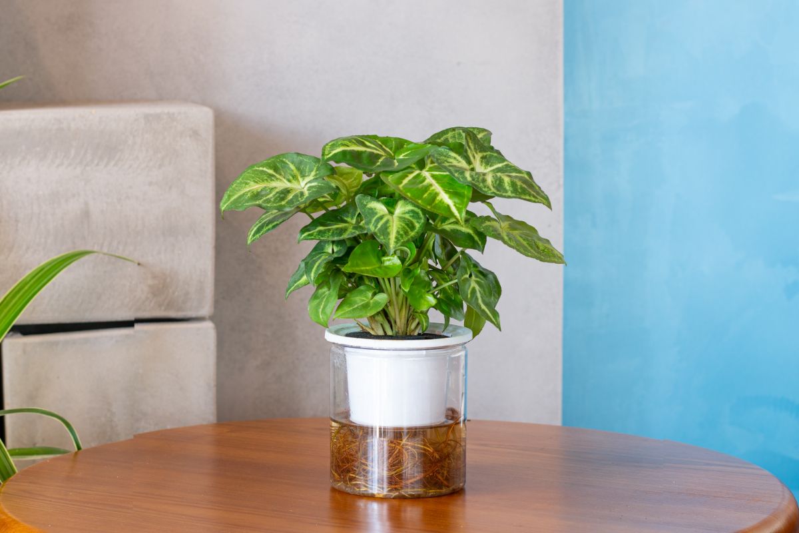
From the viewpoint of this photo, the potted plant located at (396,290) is 1.11 metres away.
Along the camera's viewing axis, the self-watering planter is 1.08 metres out.
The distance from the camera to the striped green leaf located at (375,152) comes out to 1.07 metres.
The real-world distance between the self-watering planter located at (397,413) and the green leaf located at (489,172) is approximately 0.21 metres.
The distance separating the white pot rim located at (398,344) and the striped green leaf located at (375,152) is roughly 0.16 metres.
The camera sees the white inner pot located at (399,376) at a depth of 1.08 metres.
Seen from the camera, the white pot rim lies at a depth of 1.08 metres.
